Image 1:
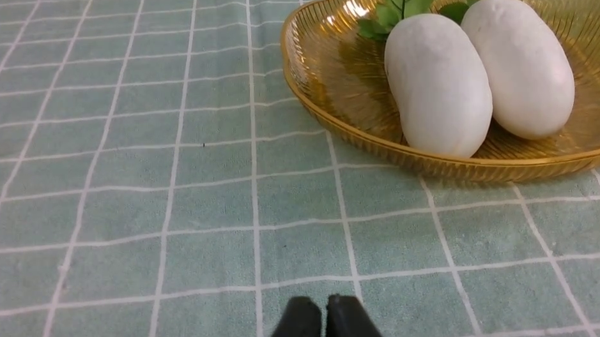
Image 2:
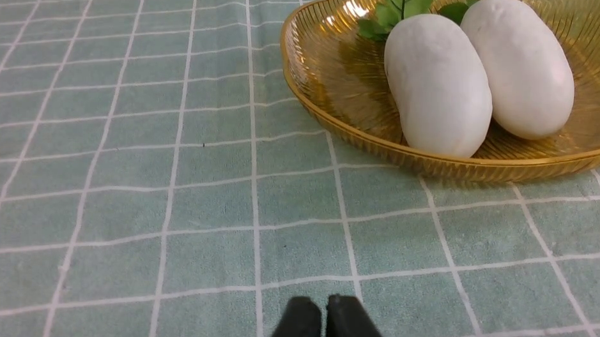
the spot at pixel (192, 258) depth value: 11.4 inches
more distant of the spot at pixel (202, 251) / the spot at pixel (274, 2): The spot at pixel (274, 2)
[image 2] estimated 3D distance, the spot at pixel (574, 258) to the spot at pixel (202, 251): 7.2 inches
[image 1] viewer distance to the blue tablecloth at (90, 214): 12.6 inches
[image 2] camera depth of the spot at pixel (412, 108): 12.6 inches
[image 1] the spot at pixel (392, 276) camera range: 10.8 inches
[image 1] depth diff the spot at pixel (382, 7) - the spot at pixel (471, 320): 6.1 inches
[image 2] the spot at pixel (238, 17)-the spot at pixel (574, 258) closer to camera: The spot at pixel (574, 258)
